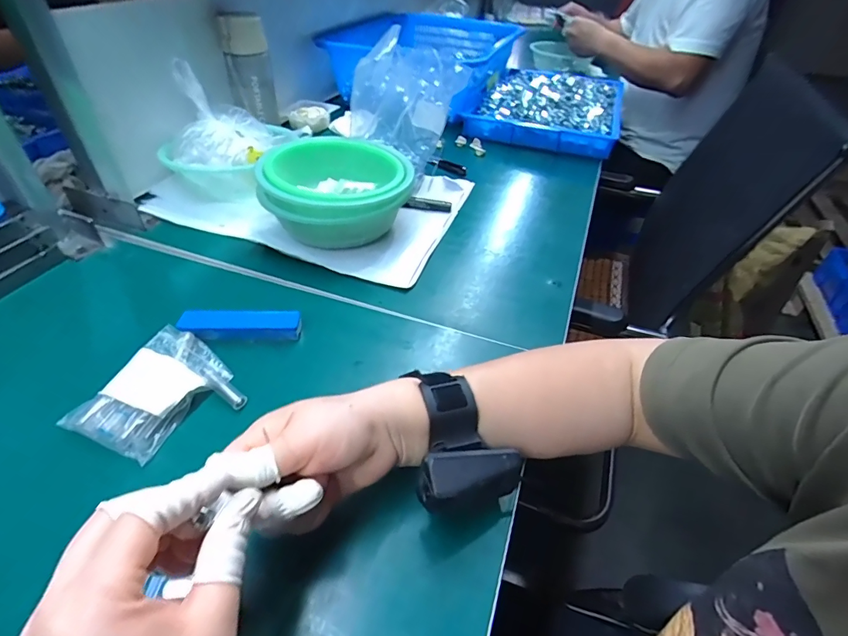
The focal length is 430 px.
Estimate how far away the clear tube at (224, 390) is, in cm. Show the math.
Edge pixels: (210, 373), (245, 405)
Actual size ≈ 4.1 cm
Apparent size = √((245 - 210)² + (405 - 373)²) = 47 px
Depth = focal length × actual size / apparent size = 430 × 4.1 / 47 = 37.5 cm
